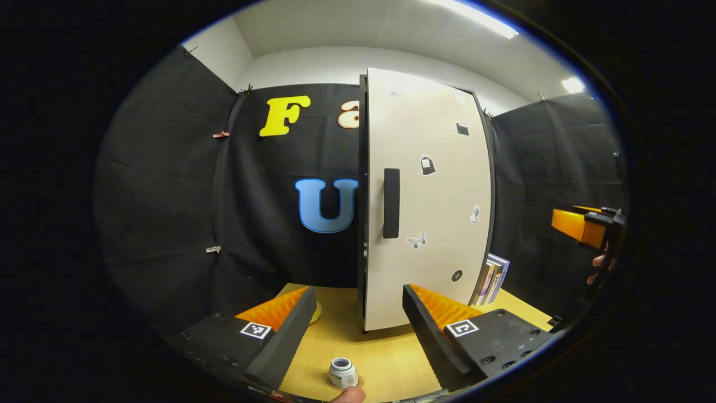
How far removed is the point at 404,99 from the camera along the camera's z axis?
0.317 m

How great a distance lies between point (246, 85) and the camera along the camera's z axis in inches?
31.54

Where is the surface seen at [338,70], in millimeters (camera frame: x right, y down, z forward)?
(-125, -1025, 897)

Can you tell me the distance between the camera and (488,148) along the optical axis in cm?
36.3

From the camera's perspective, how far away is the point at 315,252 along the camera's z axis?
0.848m

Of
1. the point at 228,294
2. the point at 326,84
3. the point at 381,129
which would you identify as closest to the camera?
the point at 381,129

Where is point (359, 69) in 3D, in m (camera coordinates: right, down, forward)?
(0.017, -1.048, 0.909)

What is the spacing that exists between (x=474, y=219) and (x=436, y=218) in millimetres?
122

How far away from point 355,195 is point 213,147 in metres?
0.855

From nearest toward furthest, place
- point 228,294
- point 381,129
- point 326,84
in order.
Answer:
point 381,129, point 228,294, point 326,84

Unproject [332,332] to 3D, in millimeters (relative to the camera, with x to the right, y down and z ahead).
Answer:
(-86, 517, 468)

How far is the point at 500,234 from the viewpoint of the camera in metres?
0.937

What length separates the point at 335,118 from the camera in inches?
34.71

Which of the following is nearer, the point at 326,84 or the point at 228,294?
the point at 228,294

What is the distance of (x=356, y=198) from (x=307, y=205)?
237mm

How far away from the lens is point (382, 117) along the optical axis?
0.312 metres

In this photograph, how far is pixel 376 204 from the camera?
31.9 cm

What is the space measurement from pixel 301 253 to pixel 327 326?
446 mm

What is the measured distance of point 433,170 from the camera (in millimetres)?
334

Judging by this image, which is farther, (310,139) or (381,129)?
(310,139)

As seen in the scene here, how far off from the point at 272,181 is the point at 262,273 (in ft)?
1.888

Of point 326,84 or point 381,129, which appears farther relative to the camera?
point 326,84

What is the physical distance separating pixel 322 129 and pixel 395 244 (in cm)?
80.4
